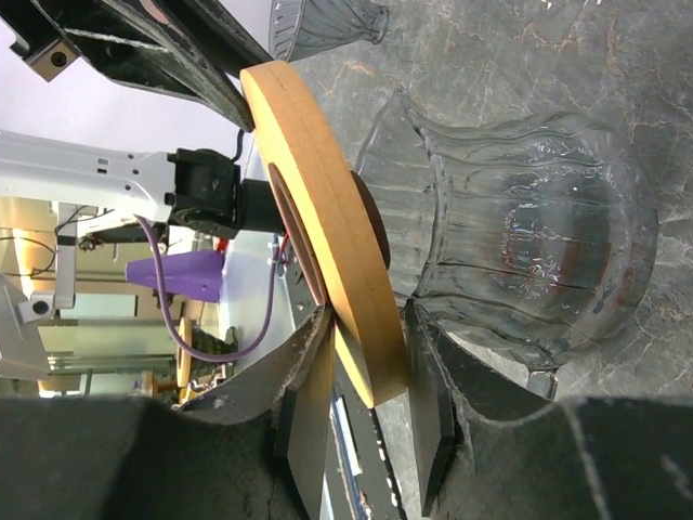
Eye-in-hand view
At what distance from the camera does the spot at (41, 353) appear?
About 86.9 cm.
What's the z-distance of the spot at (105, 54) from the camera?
About 19.1 cm.
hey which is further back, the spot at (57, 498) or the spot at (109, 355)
The spot at (109, 355).
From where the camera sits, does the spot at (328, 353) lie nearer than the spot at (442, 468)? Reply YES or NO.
NO.
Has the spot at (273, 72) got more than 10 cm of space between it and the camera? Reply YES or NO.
YES.
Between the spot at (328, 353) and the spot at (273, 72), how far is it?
About 7.7 cm.
